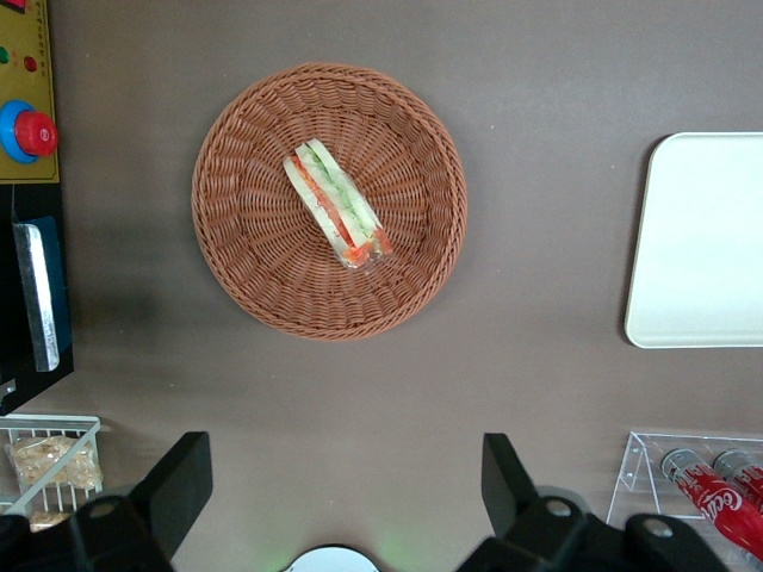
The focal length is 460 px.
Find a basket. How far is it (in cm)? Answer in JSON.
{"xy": [249, 274], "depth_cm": 53.8}
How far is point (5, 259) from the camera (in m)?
0.438
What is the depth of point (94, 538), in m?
0.095
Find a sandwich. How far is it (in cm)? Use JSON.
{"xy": [336, 205], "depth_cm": 44.8}
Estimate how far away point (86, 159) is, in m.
0.522
